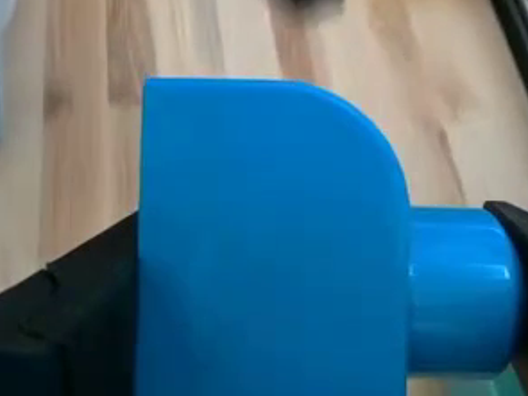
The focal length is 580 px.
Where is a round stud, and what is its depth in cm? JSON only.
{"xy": [464, 292], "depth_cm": 8.2}
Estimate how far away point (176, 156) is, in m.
0.08
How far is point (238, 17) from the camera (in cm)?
47.9
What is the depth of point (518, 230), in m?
0.09
